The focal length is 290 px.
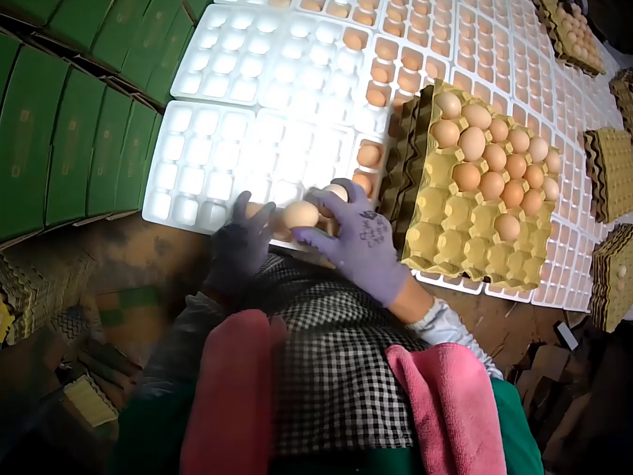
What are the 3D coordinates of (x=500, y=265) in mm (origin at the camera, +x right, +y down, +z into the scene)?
(300, 45, 401)

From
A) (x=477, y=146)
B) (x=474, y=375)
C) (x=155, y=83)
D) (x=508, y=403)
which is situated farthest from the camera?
(x=155, y=83)

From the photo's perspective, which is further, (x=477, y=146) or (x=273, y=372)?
(x=477, y=146)

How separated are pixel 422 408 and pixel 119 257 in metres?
1.608

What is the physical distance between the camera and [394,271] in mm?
320

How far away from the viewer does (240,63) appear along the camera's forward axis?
477 millimetres

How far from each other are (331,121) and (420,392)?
0.513 m

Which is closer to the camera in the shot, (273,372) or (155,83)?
(273,372)

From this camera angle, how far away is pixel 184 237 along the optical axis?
4.198 feet

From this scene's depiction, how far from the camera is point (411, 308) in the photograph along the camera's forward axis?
0.318 metres

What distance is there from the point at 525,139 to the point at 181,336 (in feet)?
1.963

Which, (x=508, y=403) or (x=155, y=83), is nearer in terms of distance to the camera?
(x=508, y=403)

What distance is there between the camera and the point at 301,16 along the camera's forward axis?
1.541 feet

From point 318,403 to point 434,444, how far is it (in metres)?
0.106

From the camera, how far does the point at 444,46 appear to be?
530 mm

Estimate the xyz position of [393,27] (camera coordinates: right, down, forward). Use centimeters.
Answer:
(17.8, -47.8, 51.1)

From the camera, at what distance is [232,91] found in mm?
481

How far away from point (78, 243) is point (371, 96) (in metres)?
1.601

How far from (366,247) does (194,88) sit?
1.466 ft

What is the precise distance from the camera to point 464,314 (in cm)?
155.7

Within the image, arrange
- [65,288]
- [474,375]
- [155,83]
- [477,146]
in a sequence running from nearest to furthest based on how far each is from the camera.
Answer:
[474,375], [477,146], [155,83], [65,288]

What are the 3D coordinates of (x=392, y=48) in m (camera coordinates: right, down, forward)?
(0.165, -0.406, 0.506)

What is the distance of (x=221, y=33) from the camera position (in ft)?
1.518
